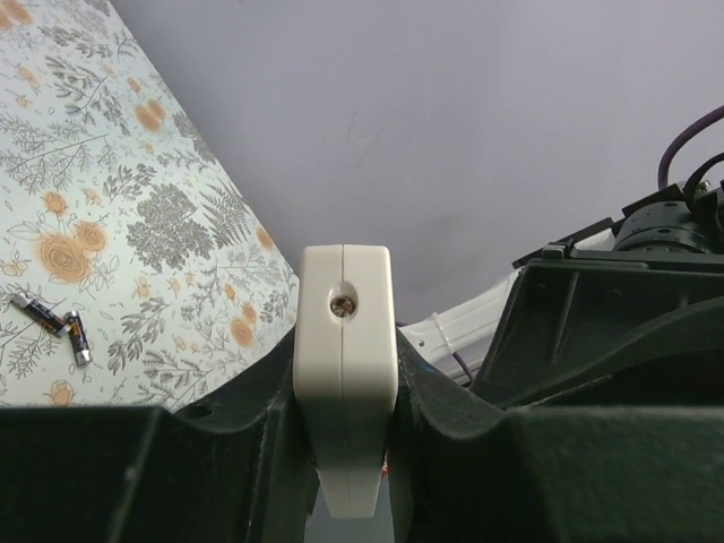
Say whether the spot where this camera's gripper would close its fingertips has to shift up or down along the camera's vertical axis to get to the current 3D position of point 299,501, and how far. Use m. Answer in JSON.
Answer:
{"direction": "down", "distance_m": 0.034}

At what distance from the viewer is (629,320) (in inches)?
6.99

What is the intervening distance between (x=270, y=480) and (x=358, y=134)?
69.1 cm

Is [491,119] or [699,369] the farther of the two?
[491,119]

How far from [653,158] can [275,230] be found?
2.019 ft

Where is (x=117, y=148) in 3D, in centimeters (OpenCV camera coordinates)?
(-26.4, -14.2, 49.2)

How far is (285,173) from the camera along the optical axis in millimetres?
744

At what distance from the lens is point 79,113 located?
46.4 centimetres

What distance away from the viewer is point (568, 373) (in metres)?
0.16

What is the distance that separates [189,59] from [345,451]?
0.74m

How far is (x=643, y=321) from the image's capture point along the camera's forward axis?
0.577ft

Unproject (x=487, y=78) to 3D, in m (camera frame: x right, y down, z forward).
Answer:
(0.199, -0.292, 0.654)

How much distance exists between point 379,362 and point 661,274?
0.480 feet

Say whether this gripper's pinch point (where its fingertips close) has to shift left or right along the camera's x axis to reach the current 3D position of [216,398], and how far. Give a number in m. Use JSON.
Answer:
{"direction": "left", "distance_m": 0.024}

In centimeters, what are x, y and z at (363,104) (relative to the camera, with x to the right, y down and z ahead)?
(1.6, -26.6, 68.9)

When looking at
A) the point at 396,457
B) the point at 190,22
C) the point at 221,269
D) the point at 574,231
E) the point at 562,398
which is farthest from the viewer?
the point at 574,231

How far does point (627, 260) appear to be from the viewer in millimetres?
188

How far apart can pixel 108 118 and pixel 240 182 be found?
0.27 meters

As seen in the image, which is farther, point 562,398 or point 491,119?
point 491,119

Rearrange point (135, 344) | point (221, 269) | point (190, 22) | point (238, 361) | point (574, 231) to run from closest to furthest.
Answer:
point (135, 344) < point (238, 361) < point (221, 269) < point (190, 22) < point (574, 231)

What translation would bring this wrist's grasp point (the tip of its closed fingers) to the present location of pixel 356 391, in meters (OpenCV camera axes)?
(0.002, 0.004, -0.066)

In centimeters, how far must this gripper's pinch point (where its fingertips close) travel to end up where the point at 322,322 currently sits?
6.2

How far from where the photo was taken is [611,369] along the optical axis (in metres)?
0.16

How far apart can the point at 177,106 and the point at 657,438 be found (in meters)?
0.74

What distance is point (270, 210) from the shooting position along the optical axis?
771 mm

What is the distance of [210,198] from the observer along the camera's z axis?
0.62 m
